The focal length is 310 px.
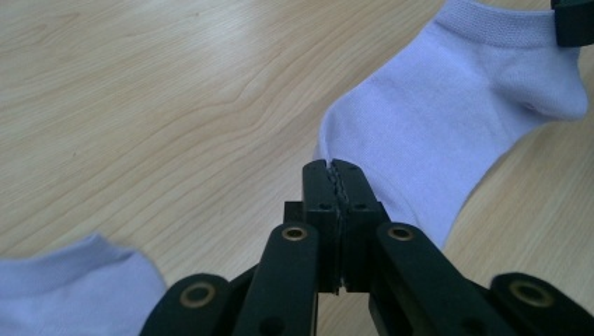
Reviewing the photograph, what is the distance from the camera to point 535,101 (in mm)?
161

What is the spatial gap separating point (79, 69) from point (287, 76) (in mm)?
151

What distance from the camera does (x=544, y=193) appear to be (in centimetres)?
18.4

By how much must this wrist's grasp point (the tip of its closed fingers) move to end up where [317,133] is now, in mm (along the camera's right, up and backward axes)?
(3, 25, -89)

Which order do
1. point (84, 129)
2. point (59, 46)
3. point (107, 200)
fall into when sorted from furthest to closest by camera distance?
point (59, 46) > point (84, 129) > point (107, 200)

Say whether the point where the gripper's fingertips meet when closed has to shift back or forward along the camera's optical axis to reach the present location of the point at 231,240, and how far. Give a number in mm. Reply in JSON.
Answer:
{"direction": "forward", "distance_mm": 52}

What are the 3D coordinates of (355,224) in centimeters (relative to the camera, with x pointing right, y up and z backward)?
(1.4, -1.4, -7.5)

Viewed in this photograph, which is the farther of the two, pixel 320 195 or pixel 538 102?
pixel 538 102

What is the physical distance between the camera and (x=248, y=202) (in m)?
0.175

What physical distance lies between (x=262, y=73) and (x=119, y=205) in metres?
0.129

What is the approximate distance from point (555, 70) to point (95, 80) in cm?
28.2

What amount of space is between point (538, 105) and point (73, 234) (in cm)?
25.9

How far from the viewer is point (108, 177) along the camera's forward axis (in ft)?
0.584

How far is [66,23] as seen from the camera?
242 millimetres

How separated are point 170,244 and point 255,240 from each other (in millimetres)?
45

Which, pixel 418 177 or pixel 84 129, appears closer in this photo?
pixel 418 177

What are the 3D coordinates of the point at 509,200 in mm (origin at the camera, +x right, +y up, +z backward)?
(128, -20, -182)

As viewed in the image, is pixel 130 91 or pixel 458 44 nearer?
pixel 458 44

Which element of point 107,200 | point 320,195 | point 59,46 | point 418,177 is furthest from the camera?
point 59,46

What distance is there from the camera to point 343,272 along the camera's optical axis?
79mm

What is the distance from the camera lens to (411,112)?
15.5 cm

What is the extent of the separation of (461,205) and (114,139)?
214 millimetres

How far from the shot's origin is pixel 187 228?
16.5cm

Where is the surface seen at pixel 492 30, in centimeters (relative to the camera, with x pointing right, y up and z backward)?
(10.1, 7.1, -15.5)

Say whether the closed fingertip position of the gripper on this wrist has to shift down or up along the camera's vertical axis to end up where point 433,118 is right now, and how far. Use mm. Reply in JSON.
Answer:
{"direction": "up", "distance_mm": 28}

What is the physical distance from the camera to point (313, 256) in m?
0.063

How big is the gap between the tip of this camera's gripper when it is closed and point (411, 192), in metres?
0.058
